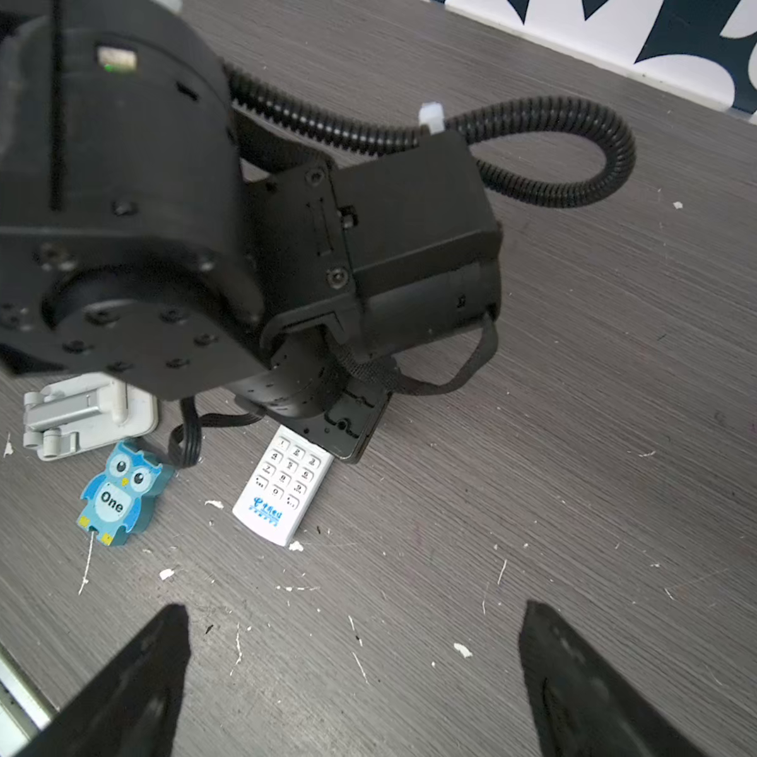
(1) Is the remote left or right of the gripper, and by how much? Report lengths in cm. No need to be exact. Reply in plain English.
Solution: To line the gripper up with the remote, it needs to move 5 centimetres left.
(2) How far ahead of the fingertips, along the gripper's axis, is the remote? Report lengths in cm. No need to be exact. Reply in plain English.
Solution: The remaining forward travel before the fingers are even with the remote is 19 centimetres.
